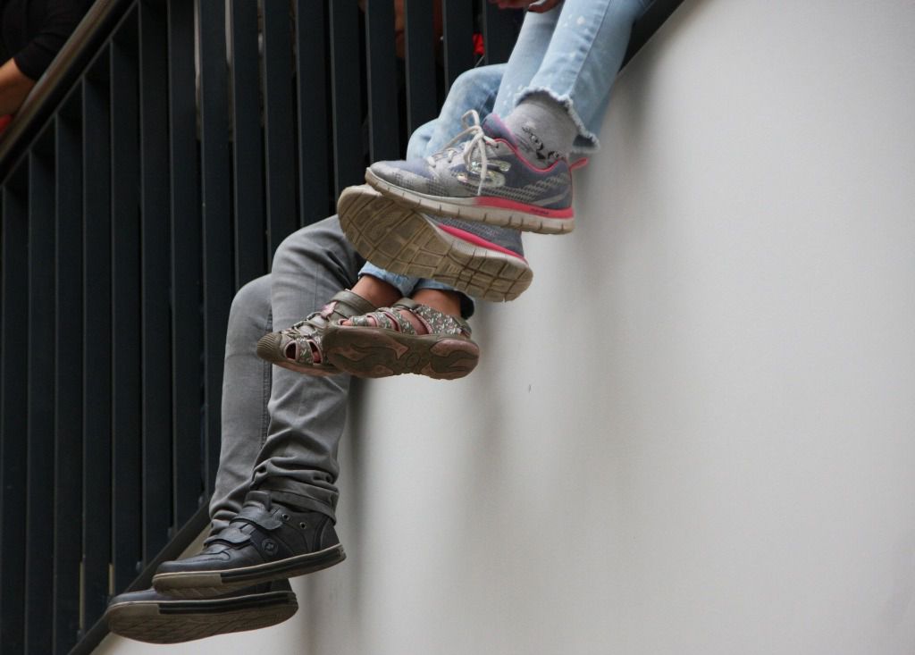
In this image, the depth of the gray ankle sock at [541, 129] is roughly 1.9 m.
The segment joining the gray sneaker at [486, 190] and the gray ankle sock at [541, 129] has a length of 0.1 m.
Relative to the camera, the black high-top sneaker at [254, 551] sits at a depth of 2.1 m.
